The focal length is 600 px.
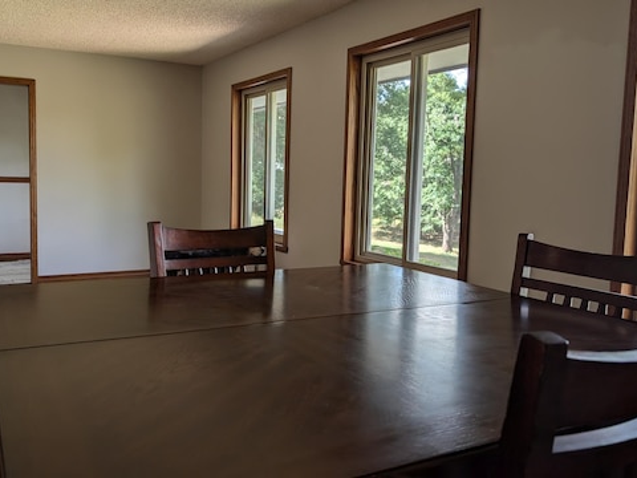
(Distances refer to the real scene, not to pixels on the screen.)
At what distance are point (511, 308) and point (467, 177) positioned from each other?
167cm

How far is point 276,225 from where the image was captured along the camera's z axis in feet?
17.6

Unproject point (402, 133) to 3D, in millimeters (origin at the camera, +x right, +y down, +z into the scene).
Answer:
(530, -665, 3810)

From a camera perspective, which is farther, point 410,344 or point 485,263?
point 485,263

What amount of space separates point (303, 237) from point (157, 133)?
2.55 m

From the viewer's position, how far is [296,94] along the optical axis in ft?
15.4

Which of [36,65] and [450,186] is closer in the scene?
[450,186]

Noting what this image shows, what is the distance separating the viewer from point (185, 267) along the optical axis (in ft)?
6.65

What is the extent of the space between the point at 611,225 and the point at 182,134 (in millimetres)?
4897

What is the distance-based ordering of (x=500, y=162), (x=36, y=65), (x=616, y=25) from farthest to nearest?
(x=36, y=65)
(x=500, y=162)
(x=616, y=25)

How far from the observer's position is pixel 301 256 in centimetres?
470

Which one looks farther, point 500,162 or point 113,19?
point 113,19

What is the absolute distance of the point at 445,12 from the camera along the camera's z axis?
3307 millimetres

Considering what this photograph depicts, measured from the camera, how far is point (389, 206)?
3.96m

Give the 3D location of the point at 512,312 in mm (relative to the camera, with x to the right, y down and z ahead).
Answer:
(505, 192, 1578)

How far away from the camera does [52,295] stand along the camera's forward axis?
162cm

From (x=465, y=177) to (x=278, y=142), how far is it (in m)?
2.47

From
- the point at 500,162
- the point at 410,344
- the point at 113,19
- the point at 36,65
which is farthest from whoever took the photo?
the point at 36,65

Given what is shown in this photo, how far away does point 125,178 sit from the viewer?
625 centimetres

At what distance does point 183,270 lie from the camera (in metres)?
2.04

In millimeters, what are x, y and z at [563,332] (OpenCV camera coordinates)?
(551, 211, 1369)

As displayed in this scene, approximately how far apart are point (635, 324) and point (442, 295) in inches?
20.1

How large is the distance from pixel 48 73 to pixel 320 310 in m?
5.27
